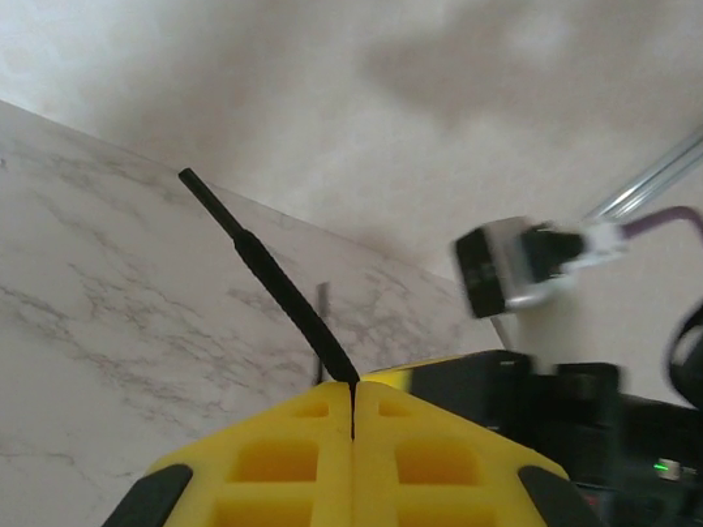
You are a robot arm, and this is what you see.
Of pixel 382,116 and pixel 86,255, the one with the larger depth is pixel 382,116.
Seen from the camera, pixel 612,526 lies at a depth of 195 millimeters.
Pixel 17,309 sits 371 millimeters from the camera.
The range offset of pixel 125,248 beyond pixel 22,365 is 126 millimeters.
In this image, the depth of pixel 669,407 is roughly 221 millimeters.
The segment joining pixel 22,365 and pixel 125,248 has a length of 153 millimeters.
